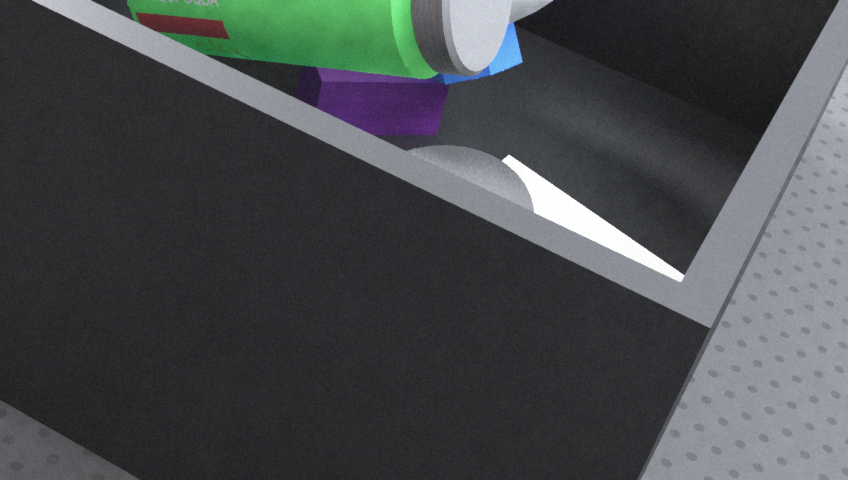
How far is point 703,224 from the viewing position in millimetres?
659

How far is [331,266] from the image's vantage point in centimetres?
38.0

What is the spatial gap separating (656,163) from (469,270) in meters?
0.352

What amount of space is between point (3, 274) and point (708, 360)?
30.0cm

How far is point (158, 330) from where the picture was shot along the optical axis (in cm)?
42.8

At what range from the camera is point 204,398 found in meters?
0.435

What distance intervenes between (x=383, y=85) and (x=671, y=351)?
32.3 centimetres

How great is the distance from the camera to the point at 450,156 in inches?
18.05

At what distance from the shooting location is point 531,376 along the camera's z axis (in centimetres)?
36.8

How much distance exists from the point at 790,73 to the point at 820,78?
274 millimetres

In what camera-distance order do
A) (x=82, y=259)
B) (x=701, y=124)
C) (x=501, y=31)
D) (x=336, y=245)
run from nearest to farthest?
(x=336, y=245) < (x=82, y=259) < (x=501, y=31) < (x=701, y=124)

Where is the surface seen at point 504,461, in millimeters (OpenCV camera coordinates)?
(23, 64, 389)

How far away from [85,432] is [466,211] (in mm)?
195

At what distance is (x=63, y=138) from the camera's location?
402 millimetres

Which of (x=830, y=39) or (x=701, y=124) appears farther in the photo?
(x=701, y=124)

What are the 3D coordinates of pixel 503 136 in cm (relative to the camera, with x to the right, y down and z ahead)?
(4.0, -5.2, 67.9)

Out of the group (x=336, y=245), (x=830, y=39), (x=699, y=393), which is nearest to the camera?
(x=336, y=245)

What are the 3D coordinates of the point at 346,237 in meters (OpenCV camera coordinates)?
(-0.021, -0.001, 0.372)

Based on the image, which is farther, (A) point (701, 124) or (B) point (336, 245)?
(A) point (701, 124)

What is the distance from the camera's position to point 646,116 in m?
0.723

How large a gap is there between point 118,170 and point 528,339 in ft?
0.434

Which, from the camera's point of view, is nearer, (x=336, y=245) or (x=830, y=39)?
(x=336, y=245)

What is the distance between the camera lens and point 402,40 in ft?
1.548
